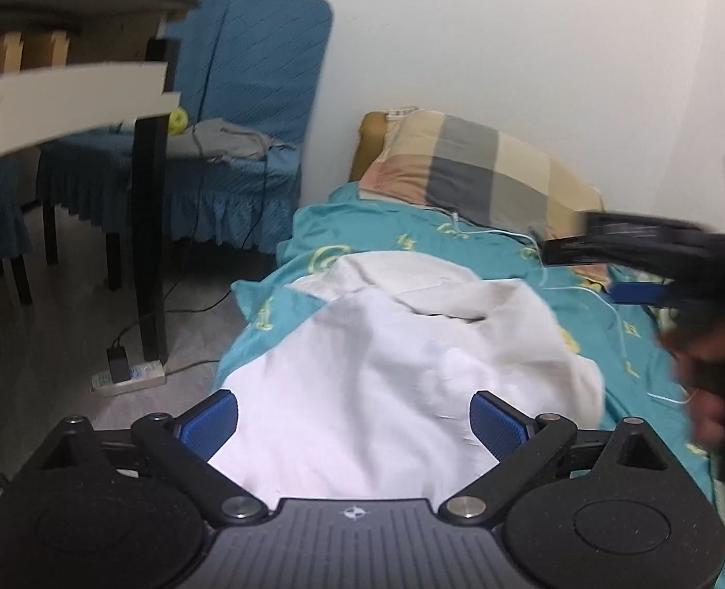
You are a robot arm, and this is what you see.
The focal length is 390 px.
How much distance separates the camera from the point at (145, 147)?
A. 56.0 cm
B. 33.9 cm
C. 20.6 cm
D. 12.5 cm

A

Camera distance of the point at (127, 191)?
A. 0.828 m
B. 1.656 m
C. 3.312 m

A

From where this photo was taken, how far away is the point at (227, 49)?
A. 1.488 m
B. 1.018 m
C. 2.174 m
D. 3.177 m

B

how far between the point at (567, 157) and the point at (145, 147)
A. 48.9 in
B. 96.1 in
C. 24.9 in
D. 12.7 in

A

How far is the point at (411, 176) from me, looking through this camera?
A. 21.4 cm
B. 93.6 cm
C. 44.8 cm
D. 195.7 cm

B

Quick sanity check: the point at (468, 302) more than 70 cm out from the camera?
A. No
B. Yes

A

